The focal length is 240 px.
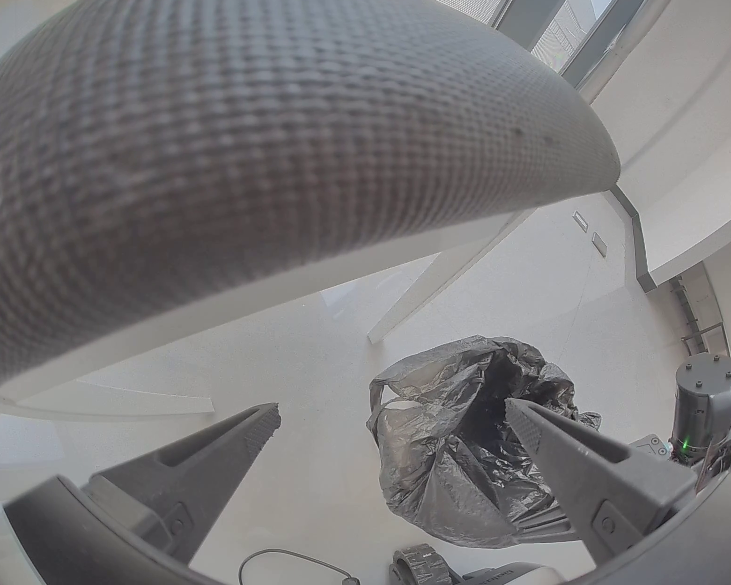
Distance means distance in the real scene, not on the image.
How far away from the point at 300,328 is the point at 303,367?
7.2 centimetres

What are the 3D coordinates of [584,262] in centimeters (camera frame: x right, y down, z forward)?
(95.2, -13.0, 81.0)

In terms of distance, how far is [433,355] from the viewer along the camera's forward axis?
0.242 meters

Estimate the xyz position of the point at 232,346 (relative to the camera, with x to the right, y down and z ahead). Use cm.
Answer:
(-23.8, 9.6, 40.2)

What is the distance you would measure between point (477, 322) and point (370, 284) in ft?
0.900

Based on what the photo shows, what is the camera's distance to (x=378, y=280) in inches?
20.90

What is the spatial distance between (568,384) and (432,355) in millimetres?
179

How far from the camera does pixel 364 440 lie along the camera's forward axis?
387mm

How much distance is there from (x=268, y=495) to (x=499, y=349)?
16.41 inches

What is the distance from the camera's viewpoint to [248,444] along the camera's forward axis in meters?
0.070

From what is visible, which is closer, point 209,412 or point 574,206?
point 209,412

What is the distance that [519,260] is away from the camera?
68.1 centimetres

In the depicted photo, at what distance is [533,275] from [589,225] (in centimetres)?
83.7

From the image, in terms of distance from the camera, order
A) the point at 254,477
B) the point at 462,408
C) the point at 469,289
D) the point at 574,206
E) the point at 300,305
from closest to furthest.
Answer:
the point at 462,408
the point at 254,477
the point at 300,305
the point at 469,289
the point at 574,206

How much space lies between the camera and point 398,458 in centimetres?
18.0

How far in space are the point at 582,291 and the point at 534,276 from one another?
0.299 m

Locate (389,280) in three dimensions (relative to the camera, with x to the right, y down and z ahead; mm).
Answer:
(53, -26, 535)

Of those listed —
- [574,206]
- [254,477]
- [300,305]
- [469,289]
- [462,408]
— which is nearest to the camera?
[462,408]

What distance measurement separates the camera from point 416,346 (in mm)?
485

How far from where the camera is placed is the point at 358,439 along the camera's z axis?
1.267 feet

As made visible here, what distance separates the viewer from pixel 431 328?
1.673 ft

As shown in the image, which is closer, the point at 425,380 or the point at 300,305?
the point at 425,380

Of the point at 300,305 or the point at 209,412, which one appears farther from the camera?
the point at 300,305
